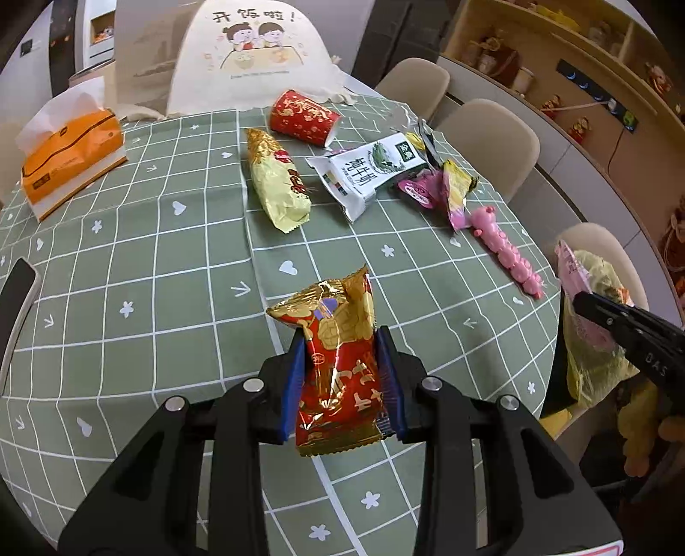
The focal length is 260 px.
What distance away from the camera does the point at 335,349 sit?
0.111m

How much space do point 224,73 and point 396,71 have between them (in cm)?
119.1

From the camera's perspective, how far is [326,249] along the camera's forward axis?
0.782 ft

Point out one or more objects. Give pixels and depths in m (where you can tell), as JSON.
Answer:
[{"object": "flattened milk carton", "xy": [368, 170], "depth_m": 0.274}, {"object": "tipped red paper cup", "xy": [304, 115], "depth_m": 0.294}, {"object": "orange tissue box", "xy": [73, 158]}, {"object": "yellow snack packet", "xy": [278, 179], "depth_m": 0.234}, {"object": "green checked tablecloth", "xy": [150, 256], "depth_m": 0.186}, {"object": "pink wrapper", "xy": [572, 264]}]

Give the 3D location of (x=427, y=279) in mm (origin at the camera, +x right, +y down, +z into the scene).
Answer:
(85, 6, 248)

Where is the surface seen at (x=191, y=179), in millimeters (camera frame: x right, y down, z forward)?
(-165, -104, 246)

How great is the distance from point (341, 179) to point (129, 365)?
0.251 m

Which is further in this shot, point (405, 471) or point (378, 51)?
point (378, 51)

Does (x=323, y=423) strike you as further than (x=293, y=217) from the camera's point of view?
No

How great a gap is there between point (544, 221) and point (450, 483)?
1144 millimetres

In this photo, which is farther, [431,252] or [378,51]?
[378,51]

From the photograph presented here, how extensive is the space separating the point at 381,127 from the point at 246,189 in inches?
12.33

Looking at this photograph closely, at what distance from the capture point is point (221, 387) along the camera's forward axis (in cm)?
14.9

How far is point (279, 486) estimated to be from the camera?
0.402 ft

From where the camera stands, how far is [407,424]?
0.064 m

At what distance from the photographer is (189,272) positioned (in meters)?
0.190

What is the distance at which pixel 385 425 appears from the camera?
0.330 feet

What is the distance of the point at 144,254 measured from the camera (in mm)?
185
